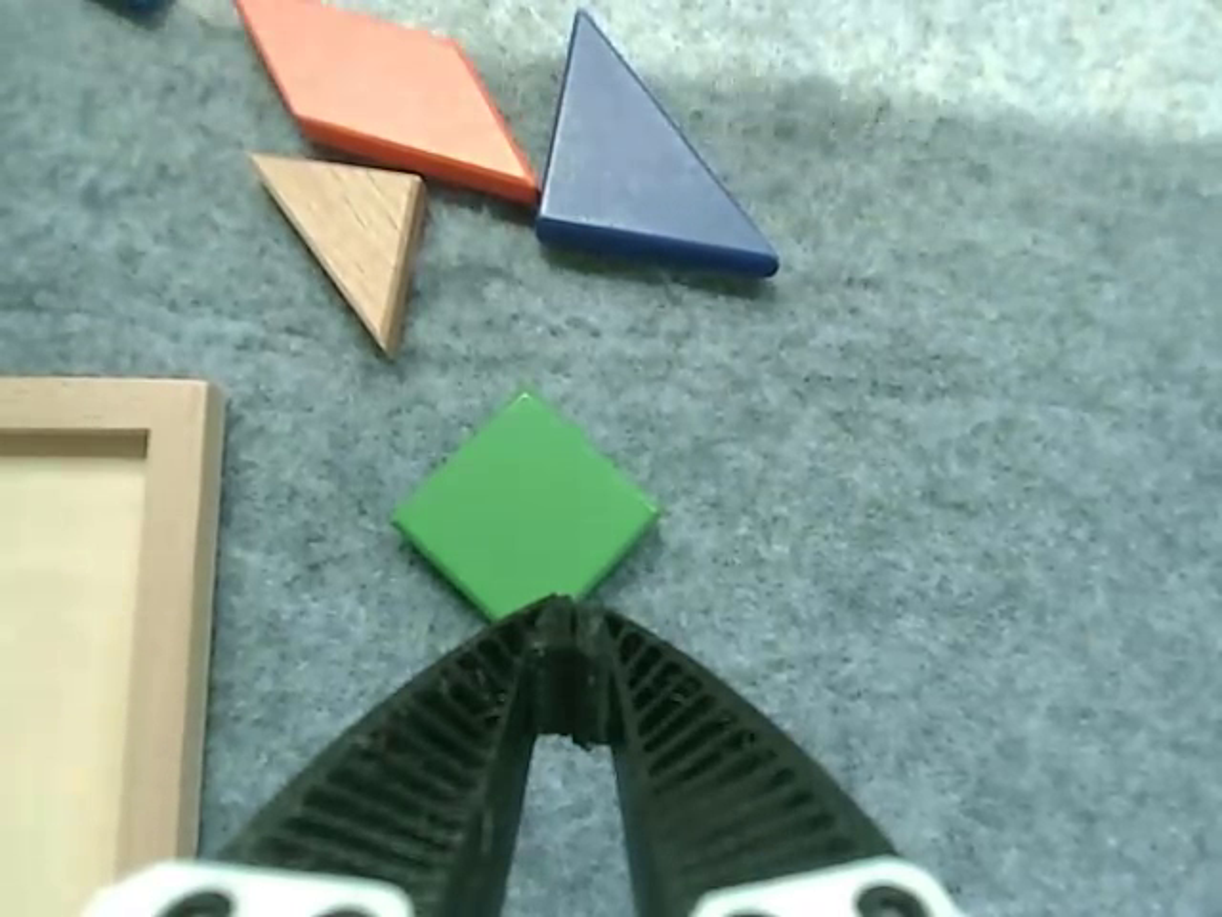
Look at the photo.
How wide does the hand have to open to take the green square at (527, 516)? about 3.5 centimetres
